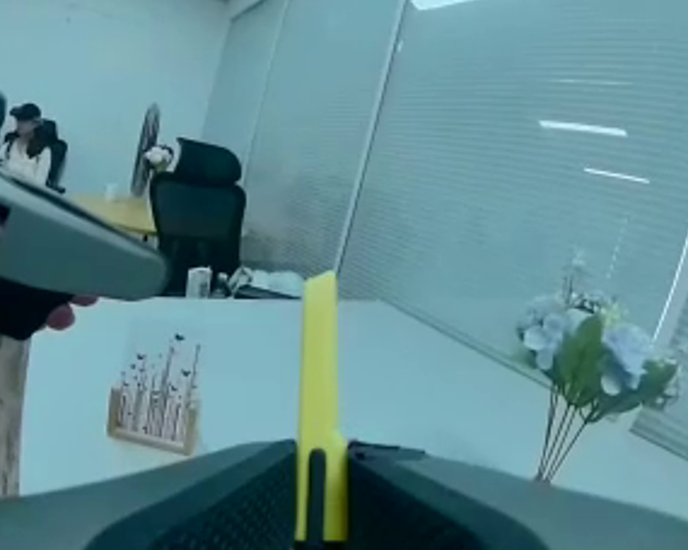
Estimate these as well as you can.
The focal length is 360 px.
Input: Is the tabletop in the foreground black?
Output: No, it's white.
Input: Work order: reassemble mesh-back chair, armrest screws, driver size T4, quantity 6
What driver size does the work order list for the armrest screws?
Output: Driver size T4
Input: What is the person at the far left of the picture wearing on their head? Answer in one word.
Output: Cap
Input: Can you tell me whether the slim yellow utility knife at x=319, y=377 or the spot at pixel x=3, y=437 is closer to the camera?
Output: the slim yellow utility knife at x=319, y=377
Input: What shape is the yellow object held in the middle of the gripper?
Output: It is long, narrow and straight, like a slim strip.
